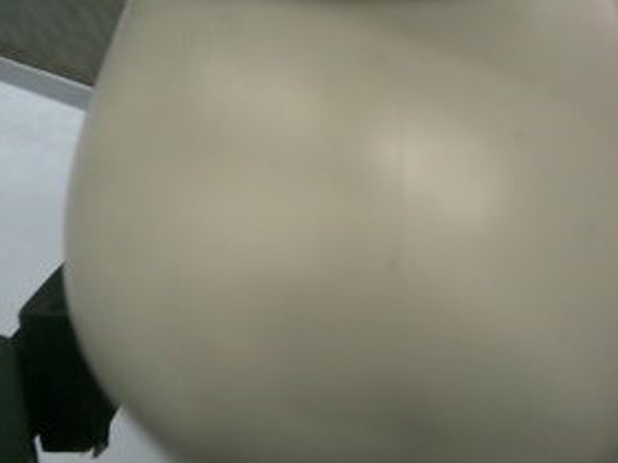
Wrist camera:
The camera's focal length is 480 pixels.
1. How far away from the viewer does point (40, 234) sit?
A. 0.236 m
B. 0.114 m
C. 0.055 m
A
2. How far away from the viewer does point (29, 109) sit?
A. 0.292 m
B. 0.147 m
A
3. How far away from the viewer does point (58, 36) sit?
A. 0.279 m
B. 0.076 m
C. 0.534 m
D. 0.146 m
A
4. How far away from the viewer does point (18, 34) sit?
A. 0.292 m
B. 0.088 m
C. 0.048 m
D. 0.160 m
A
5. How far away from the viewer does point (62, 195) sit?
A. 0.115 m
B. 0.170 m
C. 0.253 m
C
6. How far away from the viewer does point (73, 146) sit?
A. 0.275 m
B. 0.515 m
A
